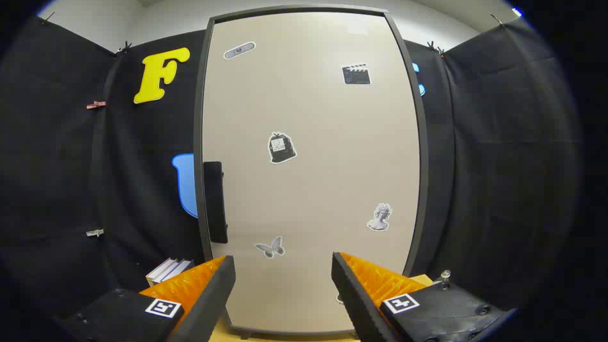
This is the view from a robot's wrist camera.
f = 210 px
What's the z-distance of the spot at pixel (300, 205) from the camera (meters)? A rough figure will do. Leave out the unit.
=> 0.36
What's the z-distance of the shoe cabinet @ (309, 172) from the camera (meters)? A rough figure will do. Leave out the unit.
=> 0.36
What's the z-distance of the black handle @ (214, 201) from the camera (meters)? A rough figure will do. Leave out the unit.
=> 0.36
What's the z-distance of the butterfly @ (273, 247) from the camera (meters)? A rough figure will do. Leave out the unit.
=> 0.37
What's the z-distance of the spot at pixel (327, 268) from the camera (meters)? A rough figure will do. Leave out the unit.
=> 0.37
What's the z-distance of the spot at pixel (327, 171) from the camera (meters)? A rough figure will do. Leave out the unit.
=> 0.36
